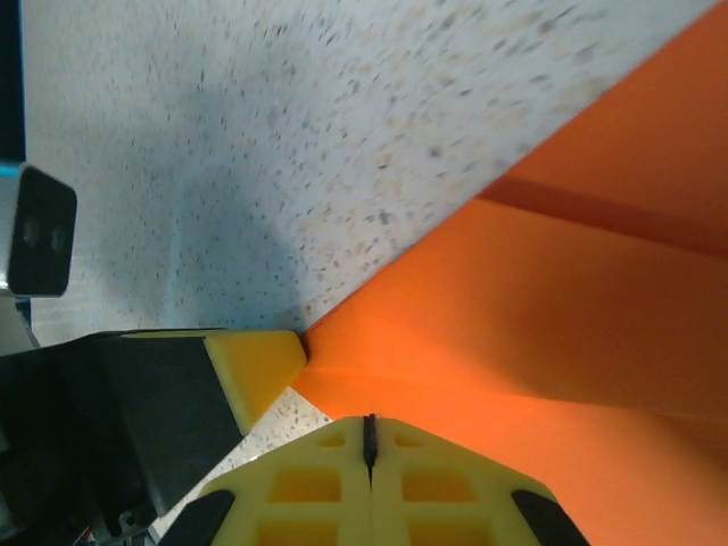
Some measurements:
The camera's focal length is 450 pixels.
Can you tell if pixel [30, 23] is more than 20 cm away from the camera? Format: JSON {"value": true}
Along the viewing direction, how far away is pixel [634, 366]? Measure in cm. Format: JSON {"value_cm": 9.7}
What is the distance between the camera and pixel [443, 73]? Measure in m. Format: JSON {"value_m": 0.125}
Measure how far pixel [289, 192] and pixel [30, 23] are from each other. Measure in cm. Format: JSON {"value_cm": 44.6}
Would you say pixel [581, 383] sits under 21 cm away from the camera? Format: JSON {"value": true}
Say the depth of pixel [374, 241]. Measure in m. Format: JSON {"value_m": 0.148}
